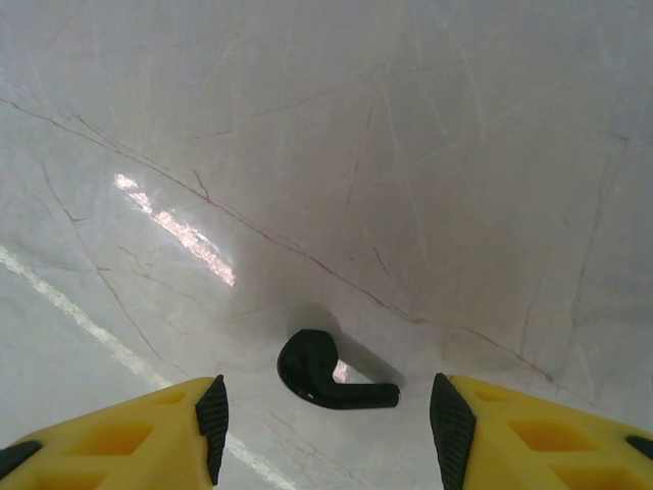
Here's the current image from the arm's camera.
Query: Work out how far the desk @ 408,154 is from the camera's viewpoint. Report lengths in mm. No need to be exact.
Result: 89 mm
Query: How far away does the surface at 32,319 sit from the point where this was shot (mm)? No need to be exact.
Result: 119 mm
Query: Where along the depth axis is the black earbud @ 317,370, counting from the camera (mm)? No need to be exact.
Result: 102 mm
